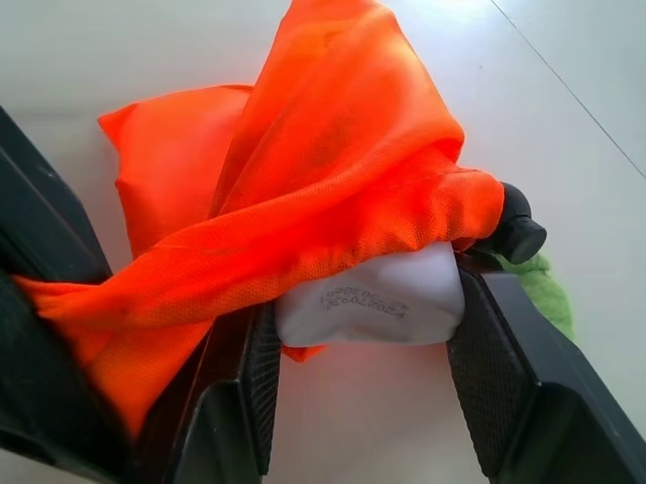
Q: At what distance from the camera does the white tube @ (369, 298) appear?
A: 7.2 cm
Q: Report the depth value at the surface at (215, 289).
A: 6.1 cm
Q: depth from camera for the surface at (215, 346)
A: 6.3 cm
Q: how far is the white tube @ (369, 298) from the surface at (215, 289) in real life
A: 2.8 cm
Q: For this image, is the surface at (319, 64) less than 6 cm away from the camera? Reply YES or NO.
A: NO
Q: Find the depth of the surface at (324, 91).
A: 8.8 cm
